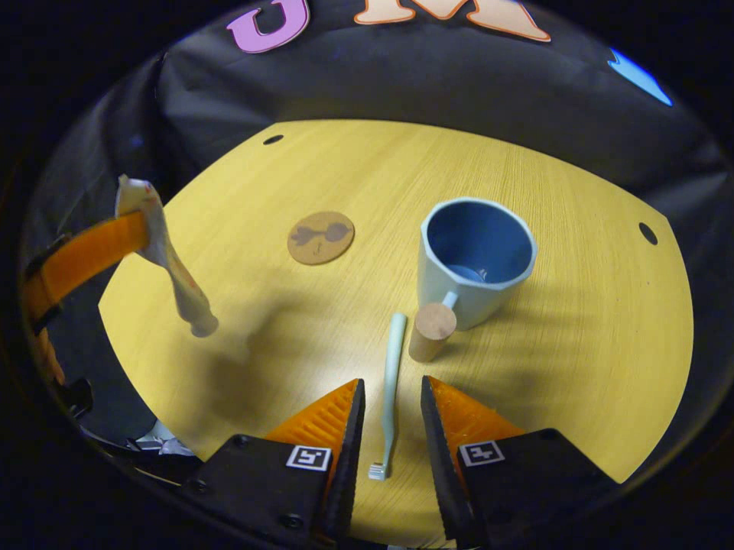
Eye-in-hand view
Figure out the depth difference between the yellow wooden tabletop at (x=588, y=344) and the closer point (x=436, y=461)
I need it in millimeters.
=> ~105 mm.
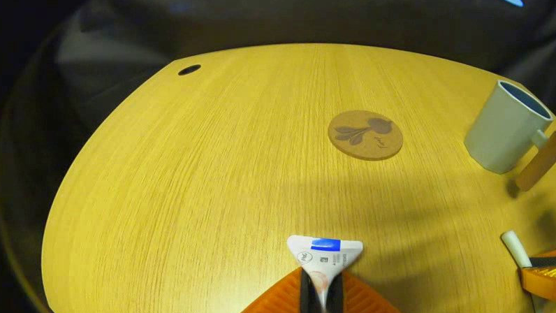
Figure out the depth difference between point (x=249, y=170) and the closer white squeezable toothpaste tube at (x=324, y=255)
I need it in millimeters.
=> ~87 mm.
